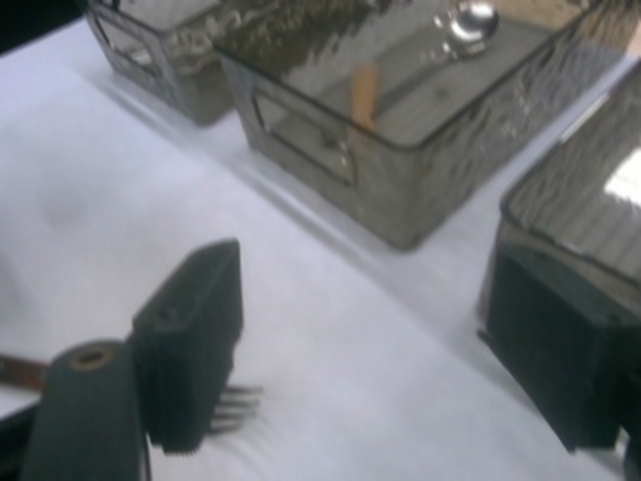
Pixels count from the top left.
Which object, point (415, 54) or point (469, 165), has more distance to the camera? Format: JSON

{"value": "point (415, 54)"}

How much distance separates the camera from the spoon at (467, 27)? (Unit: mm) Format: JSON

{"value_mm": 334}

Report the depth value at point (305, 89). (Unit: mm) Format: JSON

{"value_mm": 326}

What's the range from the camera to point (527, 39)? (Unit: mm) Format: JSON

{"value_mm": 350}

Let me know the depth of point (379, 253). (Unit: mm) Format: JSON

{"value_mm": 243}

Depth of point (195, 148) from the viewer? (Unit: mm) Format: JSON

{"value_mm": 320}

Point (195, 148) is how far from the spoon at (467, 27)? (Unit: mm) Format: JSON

{"value_mm": 228}

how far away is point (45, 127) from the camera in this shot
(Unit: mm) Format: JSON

{"value_mm": 360}

